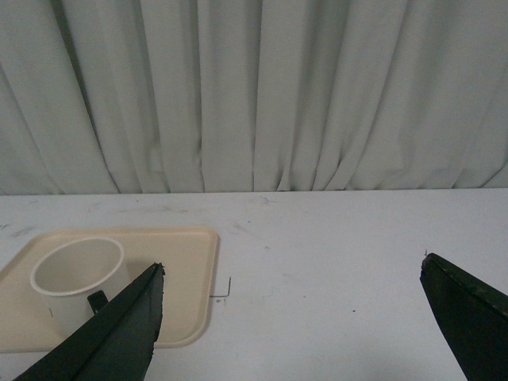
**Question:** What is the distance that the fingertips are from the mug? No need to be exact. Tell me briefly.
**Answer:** 39 cm in a straight line.

